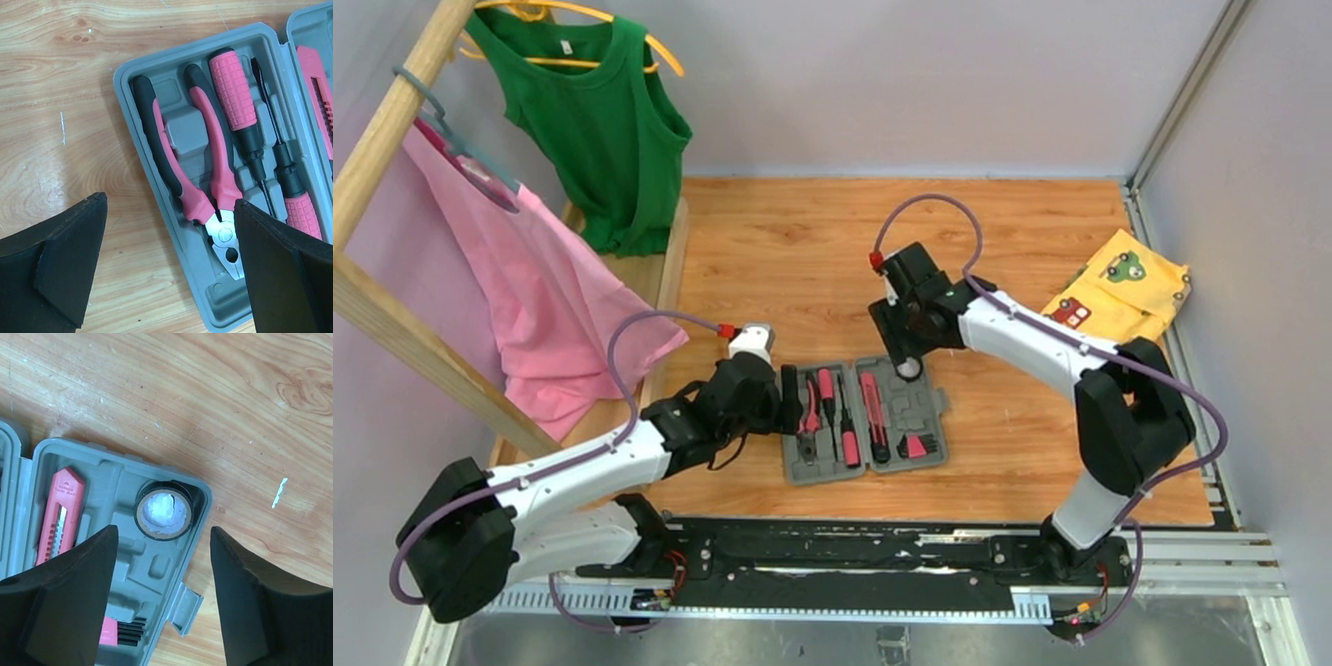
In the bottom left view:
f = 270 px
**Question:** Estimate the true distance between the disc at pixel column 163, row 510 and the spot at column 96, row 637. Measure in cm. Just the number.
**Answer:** 10.1

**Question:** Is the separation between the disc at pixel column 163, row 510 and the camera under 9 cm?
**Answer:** No.

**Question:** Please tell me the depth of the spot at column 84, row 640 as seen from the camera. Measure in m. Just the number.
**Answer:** 0.097

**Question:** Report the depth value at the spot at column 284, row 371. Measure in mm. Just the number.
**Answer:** 178

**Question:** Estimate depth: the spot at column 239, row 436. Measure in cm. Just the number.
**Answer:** 19.4

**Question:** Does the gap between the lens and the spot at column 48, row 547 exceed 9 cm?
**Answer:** Yes.

